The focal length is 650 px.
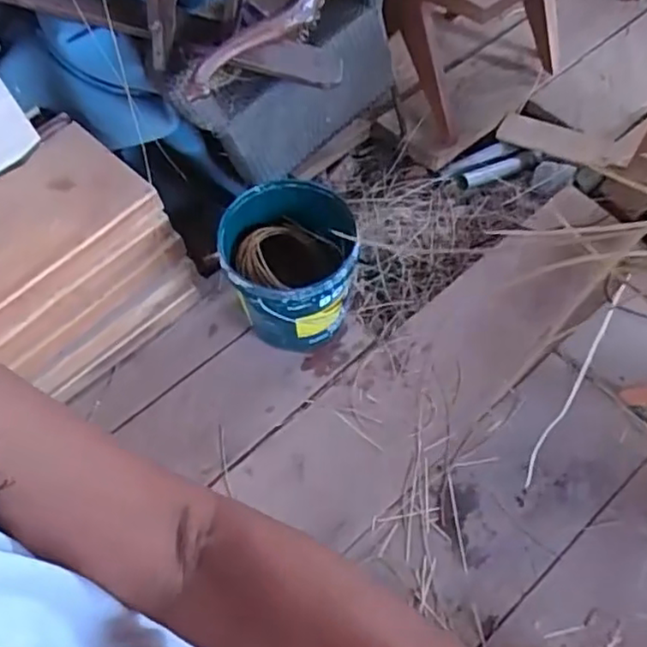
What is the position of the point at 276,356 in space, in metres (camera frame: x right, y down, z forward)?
(-0.117, 0.083, 1.602)

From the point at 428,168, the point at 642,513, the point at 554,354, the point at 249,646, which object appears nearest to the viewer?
the point at 249,646

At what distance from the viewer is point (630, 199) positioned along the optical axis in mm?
1724

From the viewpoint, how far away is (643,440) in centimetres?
143.2

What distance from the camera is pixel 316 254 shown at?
1.597 meters

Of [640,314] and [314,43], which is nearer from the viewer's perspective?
[640,314]

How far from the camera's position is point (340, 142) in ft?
6.290

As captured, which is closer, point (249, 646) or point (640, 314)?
point (249, 646)

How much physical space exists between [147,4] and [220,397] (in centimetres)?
91.3

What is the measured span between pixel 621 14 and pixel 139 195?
1694mm

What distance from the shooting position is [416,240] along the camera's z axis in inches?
72.83

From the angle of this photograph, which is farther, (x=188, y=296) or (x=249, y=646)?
(x=188, y=296)

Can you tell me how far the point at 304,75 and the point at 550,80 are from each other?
916 millimetres

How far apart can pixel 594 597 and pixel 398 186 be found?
48.71 inches

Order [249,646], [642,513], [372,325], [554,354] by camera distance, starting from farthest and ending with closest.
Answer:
[372,325] → [554,354] → [642,513] → [249,646]

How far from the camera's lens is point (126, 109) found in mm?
1555

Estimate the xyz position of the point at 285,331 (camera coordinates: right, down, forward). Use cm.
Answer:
(-8.8, 1.8, 150.8)

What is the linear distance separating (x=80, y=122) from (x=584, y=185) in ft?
4.415

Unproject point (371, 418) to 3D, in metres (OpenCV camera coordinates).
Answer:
(0.110, 0.220, 1.499)

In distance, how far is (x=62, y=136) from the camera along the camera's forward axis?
1595 millimetres

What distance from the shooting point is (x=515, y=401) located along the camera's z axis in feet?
4.867

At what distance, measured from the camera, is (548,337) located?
154.2cm

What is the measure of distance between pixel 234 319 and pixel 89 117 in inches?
24.87
